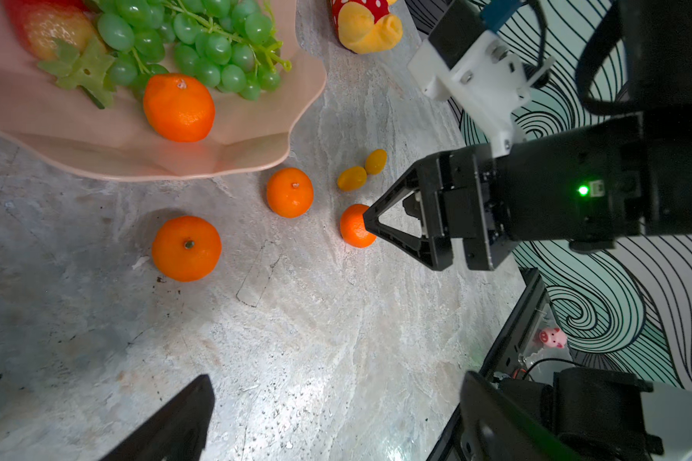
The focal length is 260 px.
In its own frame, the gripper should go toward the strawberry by 6 inches to the left and 5 inches up.
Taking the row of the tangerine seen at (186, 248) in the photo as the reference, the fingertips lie below it.
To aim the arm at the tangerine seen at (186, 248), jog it 4 inches to the left and 0 inches up.
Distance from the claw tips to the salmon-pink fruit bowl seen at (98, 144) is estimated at 7 inches.
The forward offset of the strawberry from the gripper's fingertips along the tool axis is 5 inches.
